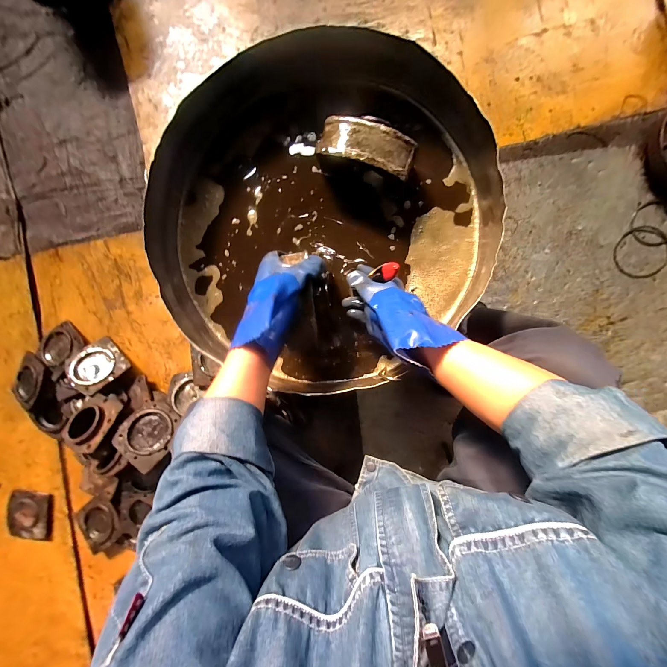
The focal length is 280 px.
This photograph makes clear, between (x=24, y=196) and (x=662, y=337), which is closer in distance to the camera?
(x=662, y=337)

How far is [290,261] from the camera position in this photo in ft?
1.538

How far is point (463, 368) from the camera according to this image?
1.036 ft

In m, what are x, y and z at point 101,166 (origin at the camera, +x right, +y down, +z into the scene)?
(-0.765, -0.552, 0.928)

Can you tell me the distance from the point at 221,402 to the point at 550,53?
1263 millimetres

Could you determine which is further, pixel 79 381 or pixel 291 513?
pixel 79 381

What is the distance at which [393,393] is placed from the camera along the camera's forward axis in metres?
0.804

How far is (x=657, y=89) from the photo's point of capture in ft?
2.552

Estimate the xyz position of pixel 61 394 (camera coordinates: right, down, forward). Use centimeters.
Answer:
(-89.6, 20.2, 92.5)

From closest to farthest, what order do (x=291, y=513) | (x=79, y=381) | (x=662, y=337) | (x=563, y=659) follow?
(x=563, y=659), (x=291, y=513), (x=662, y=337), (x=79, y=381)

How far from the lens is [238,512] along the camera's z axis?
0.831 feet

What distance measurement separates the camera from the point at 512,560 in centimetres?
19.6

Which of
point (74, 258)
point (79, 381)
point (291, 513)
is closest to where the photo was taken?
point (291, 513)

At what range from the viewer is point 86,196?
94.6cm

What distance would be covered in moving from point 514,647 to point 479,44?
127.6cm

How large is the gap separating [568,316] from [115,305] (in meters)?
1.394

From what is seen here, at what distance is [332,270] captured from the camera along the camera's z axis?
1.721ft

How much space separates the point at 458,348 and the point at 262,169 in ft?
1.591

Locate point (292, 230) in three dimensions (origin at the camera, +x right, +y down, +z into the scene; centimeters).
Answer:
(-7.8, -19.7, 53.8)

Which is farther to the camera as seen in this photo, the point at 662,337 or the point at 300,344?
the point at 662,337

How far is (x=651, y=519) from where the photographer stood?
6.68 inches

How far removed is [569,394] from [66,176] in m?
1.468

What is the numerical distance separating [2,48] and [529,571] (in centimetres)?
195.2
